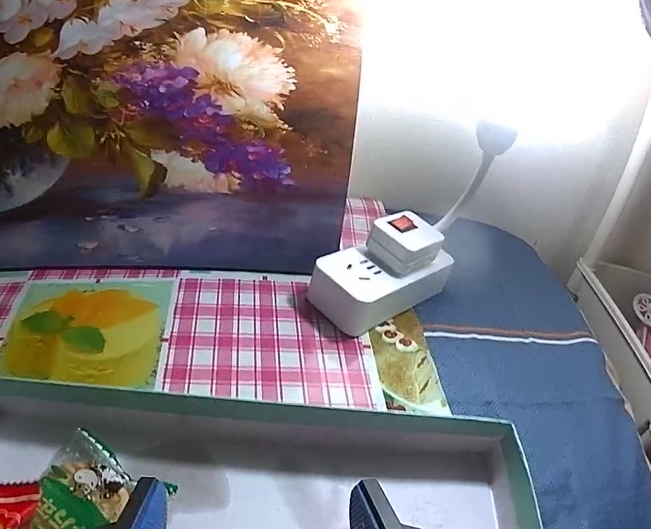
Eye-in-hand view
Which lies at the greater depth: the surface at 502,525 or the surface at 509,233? surface at 509,233
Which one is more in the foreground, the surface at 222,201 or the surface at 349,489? surface at 349,489
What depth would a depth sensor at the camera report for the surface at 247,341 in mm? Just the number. 262
